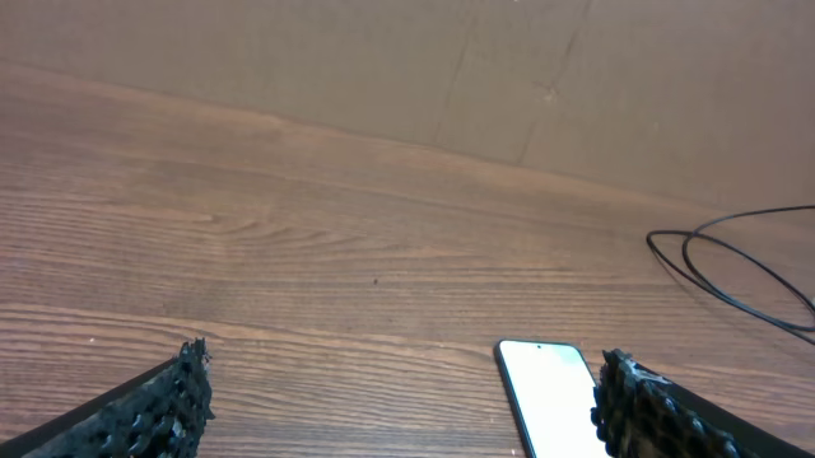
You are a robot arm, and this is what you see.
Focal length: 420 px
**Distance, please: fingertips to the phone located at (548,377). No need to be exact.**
roughly 10in

